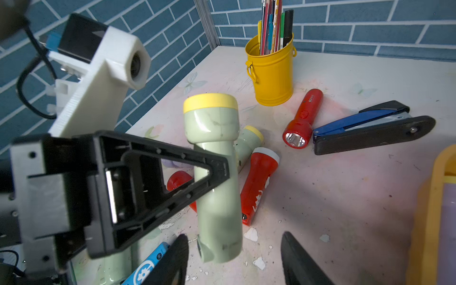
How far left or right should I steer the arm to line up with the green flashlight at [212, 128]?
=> left by 1.3 centimetres
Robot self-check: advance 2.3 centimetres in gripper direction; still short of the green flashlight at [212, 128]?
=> yes
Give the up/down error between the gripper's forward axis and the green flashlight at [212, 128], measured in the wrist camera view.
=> up by 4.9 centimetres
